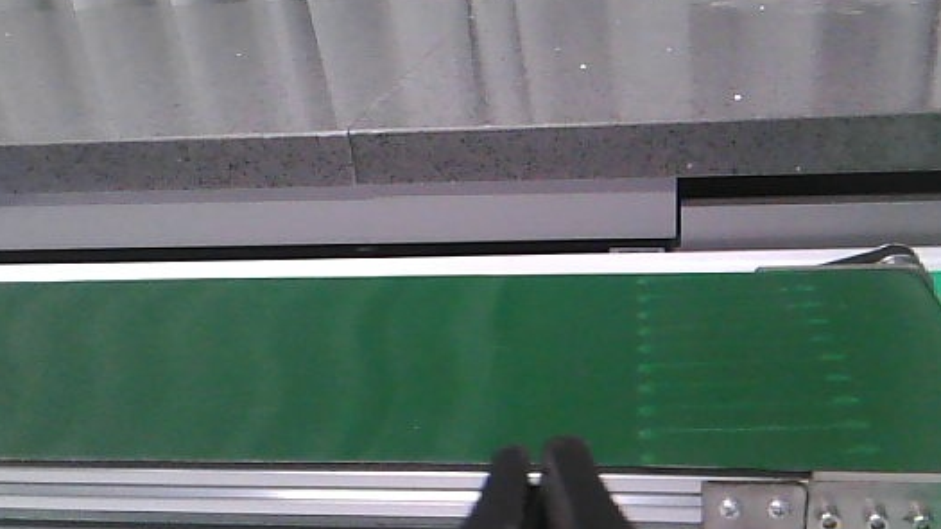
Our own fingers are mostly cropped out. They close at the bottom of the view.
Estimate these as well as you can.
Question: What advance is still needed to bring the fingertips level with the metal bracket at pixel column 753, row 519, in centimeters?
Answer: approximately 14.2 centimeters

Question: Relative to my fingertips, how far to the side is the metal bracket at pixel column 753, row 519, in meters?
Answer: right by 0.070 meters

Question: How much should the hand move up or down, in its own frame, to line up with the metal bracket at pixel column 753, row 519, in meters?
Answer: down by 0.106 meters

